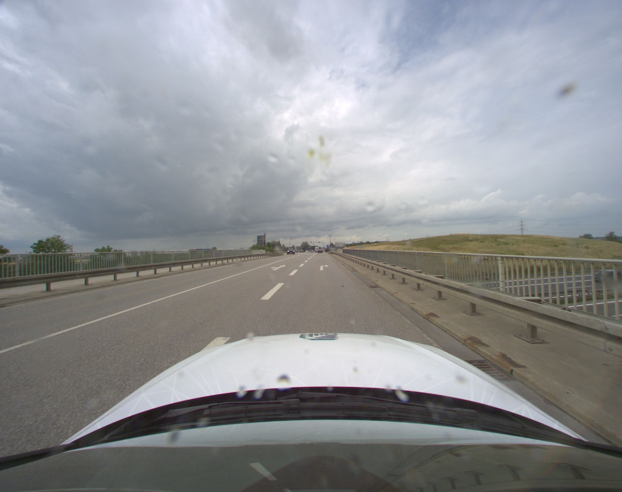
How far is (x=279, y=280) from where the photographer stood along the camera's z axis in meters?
11.5

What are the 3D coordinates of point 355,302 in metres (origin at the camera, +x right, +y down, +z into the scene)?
(1.26, 1.55, 6.52)

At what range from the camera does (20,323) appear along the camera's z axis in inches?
202

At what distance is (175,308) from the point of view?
6261 millimetres

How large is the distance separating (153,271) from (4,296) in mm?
5813

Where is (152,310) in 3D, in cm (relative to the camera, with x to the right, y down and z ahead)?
(-398, 160, 600)

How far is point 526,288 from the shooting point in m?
4.42

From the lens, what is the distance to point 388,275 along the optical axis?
11178 mm

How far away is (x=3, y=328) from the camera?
192 inches

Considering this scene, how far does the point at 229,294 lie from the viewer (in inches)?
310

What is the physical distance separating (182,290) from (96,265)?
316 inches

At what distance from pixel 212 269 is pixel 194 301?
463 inches

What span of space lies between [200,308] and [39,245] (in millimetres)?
44913

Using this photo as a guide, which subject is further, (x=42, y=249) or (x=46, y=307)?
(x=42, y=249)

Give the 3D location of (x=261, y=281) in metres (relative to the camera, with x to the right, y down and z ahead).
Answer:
(-2.29, 1.64, 10.85)

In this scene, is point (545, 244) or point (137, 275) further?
point (545, 244)

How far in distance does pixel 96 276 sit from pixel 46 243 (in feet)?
125

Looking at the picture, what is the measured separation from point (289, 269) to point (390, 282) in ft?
29.0

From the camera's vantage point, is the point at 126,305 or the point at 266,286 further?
the point at 266,286

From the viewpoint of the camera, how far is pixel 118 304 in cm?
683

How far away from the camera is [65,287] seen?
32.8 ft

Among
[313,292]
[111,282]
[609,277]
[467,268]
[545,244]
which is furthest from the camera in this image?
[545,244]

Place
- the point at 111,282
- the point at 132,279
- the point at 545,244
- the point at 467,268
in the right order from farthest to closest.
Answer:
the point at 545,244, the point at 132,279, the point at 111,282, the point at 467,268
